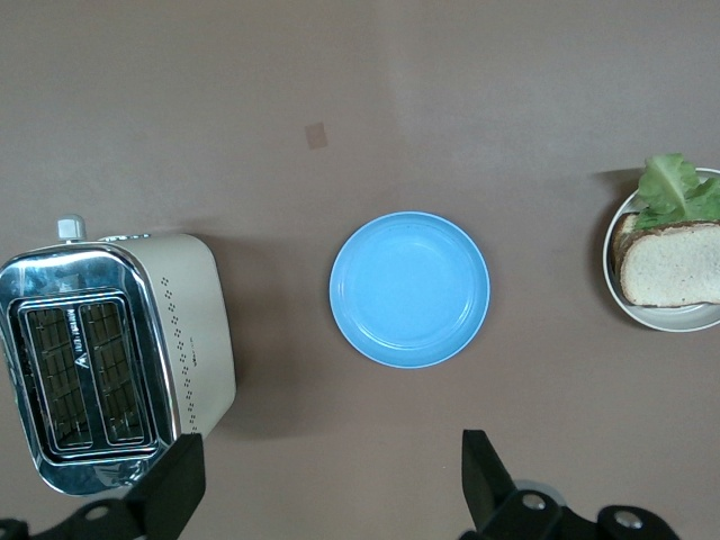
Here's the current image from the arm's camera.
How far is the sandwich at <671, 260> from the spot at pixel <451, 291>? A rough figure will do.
The distance is about 10in.

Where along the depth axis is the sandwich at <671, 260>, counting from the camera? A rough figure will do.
About 21in.

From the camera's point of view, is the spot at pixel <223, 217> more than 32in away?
Nope.

